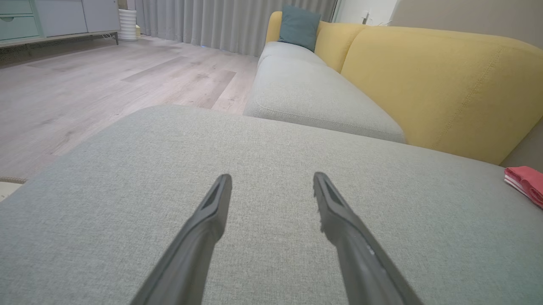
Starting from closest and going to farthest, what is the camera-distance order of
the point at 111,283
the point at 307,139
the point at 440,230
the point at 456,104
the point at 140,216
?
the point at 111,283 → the point at 140,216 → the point at 440,230 → the point at 307,139 → the point at 456,104

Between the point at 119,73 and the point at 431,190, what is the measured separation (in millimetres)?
2102

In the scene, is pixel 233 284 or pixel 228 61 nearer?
pixel 233 284

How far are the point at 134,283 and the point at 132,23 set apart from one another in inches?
138.65

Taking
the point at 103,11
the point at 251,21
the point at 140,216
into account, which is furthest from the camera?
the point at 251,21

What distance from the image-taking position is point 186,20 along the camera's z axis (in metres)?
3.187

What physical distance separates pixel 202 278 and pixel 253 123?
39.6cm

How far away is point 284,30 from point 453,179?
8.588 feet

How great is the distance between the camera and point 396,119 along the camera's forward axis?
2.730ft

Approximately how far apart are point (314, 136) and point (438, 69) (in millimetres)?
583

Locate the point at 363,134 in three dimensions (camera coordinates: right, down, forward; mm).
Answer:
(303, -88, 679)

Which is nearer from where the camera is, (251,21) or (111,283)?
(111,283)

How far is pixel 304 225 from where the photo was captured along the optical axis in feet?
0.774

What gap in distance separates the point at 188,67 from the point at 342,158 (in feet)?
7.330

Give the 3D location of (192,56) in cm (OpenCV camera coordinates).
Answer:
(-99.2, -132.2, 258.6)

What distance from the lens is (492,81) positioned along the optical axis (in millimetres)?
532

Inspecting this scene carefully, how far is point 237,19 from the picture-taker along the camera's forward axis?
3.178 metres

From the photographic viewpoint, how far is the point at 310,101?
69.8 centimetres

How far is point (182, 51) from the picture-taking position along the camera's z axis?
278.2cm

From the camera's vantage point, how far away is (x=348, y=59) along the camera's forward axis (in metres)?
1.445

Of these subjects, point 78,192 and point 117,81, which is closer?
point 78,192

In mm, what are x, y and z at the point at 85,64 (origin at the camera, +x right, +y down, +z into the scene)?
(-1561, -817, 1668)

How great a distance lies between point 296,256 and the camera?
0.678 feet
